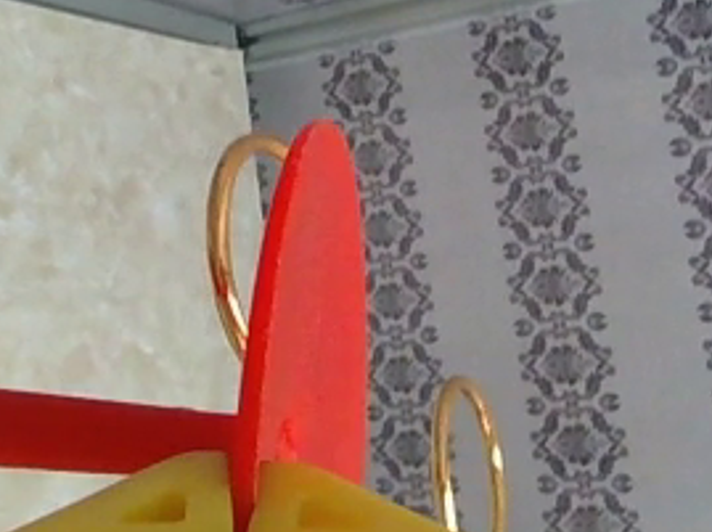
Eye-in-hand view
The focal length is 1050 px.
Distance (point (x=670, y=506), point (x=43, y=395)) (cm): 74.3
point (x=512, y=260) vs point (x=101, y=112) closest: point (x=101, y=112)
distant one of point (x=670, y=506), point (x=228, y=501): point (x=670, y=506)
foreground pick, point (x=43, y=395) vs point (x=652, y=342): point (x=43, y=395)
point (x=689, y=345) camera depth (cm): 79.1
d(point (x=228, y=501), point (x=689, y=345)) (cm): 75.0
